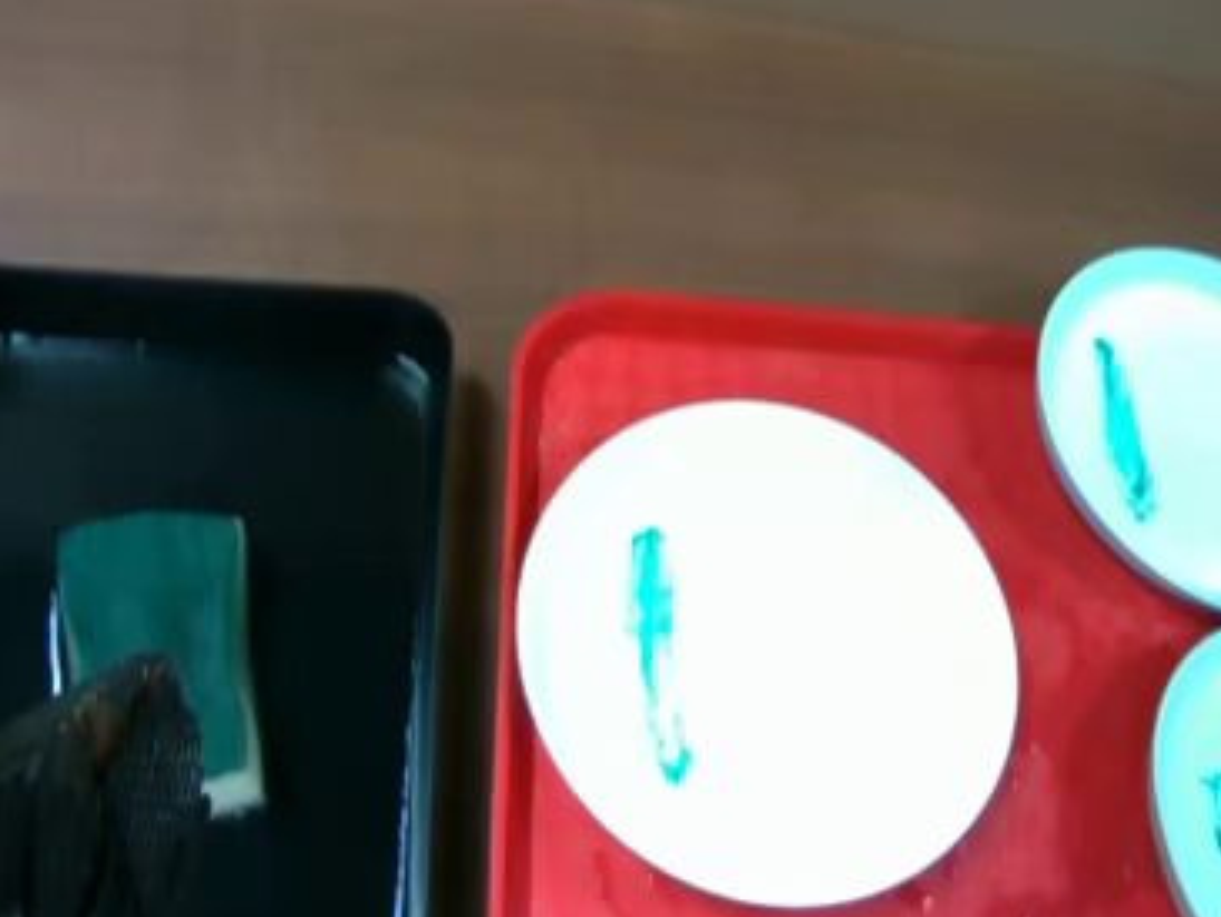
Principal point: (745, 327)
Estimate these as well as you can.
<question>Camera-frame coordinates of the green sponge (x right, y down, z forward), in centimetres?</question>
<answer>(-18.5, 7.4, 33.6)</answer>
